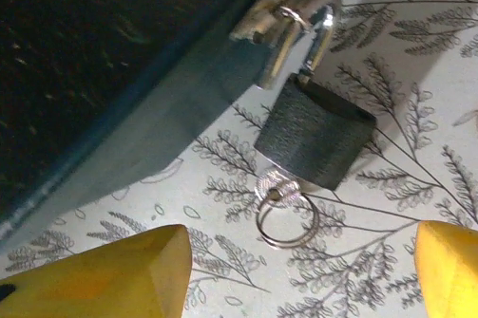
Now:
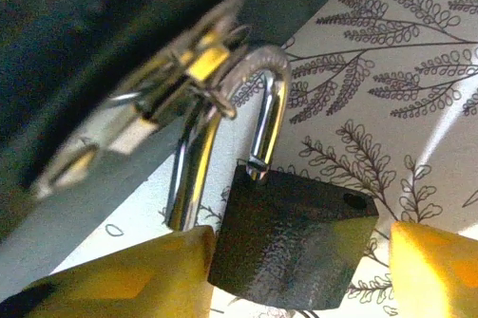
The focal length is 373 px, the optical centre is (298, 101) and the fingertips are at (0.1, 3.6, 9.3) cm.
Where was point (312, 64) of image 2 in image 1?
[350, 10]
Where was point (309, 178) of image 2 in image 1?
[340, 92]
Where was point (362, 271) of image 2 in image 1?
[371, 164]
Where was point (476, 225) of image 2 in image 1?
[463, 141]
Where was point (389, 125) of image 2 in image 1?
[402, 59]
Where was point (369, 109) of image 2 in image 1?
[389, 46]
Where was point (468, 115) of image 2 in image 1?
[464, 57]
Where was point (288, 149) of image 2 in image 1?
[326, 70]
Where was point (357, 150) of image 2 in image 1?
[377, 75]
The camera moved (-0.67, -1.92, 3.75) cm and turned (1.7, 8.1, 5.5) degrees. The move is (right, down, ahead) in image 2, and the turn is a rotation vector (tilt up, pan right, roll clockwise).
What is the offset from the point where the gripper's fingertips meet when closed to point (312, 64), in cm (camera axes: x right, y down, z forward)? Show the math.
Match in image 1: (350, 10)
Lens distortion: small
Without the rotation = (350, 10) rotated by (-1.7, -8.1, -5.5) degrees = (289, 20)
Disparity in y = 20 - 64 = -44 px
Pixels from centre = 20 - 101 = -81 px
Depth = (focal length · move down - pixels from centre · move ahead) / disparity = (373 · (-1.92) - (-81) · 3.75) / (-44) = (-716.16 - (-303.75)) / (-44) = -412.41 / (-44) = 9.4 cm
Right of the camera = (x - centre x) · depth / focal length = (312 - 298) · 9.4 / 373 = 0.4 cm
Down from the camera = (y - centre y) · depth / focal length = (64 - 101) · 9.4 / 373 = -0.9 cm
Offset = (right, down, depth) - fingertips = (0.4, -0.9, 9.4) - (0.1, 3.6, 9.3) = (0.3, -4.5, 0.1) cm
Is that point where the fingertips would close? no
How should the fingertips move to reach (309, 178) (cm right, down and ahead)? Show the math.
Match in image 1: (340, 92)
Lens distortion: small
Without the rotation = (340, 92) rotated by (-1.7, -8.1, -5.5) degrees = (287, 102)
Disparity in y = 102 - 178 = -76 px
Pixels from centre = 102 - 101 = 1 px
Depth = (focal length · move down - pixels from centre · move ahead) / disparity = (373 · (-1.92) - 1 · 3.75) / (-76) = (-716.16 - 3.75) / (-76) = -719.91 / (-76) = 9.5 cm
Right of the camera = (x - centre x) · depth / focal length = (309 - 298) · 9.5 / 373 = 0.3 cm
Down from the camera = (y - centre y) · depth / focal length = (178 - 101) · 9.5 / 373 = 2.0 cm
Offset = (right, down, depth) - fingertips = (0.3, 2.0, 9.5) - (0.1, 3.6, 9.3) = (0.2, -1.6, 0.2) cm
Is that point where the fingertips would close? maybe
